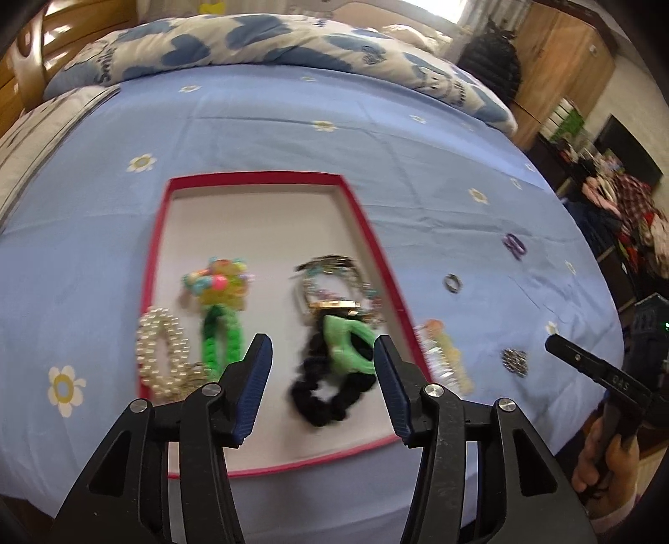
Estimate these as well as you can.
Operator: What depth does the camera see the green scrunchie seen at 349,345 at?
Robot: Roughly 18.8 cm from the viewpoint.
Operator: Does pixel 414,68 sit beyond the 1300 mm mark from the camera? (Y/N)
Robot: N
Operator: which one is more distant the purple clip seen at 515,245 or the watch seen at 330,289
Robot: The purple clip, by depth.
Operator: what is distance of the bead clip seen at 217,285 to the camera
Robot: About 18.6 cm.
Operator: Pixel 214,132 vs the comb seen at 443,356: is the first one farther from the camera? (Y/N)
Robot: Y
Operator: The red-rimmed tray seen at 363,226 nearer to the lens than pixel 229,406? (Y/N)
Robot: N
